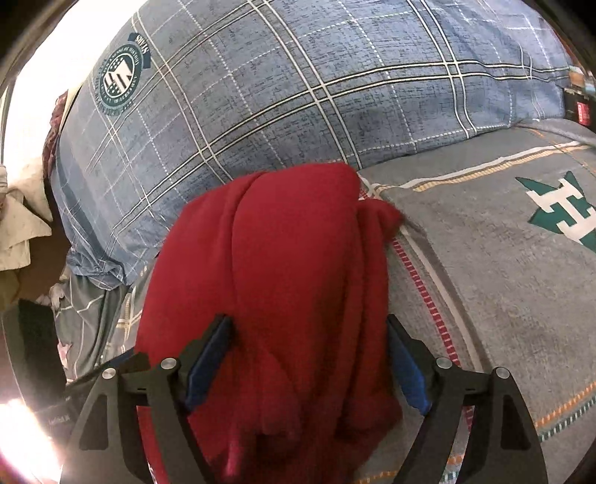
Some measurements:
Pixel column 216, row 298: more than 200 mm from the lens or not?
no

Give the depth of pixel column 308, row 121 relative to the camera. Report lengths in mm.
I'd say 223 mm.

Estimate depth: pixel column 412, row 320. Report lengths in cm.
11.5 cm from the camera.

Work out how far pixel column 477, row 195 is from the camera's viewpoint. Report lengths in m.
Around 0.134 m.

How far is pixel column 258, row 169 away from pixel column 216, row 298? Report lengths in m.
Roughly 0.194 m.

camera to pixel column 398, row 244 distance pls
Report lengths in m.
Looks like 0.150 m.

